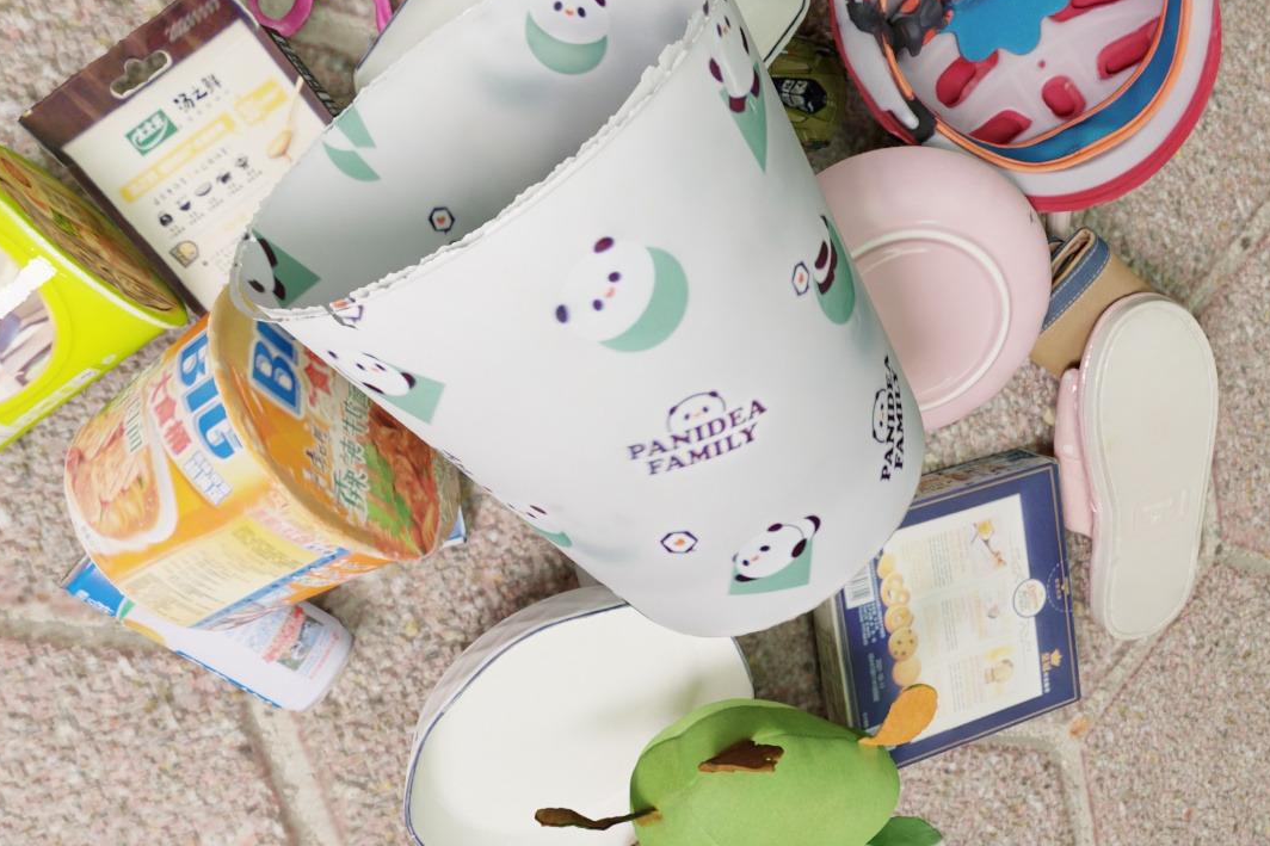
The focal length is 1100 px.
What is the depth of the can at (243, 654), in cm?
56.0
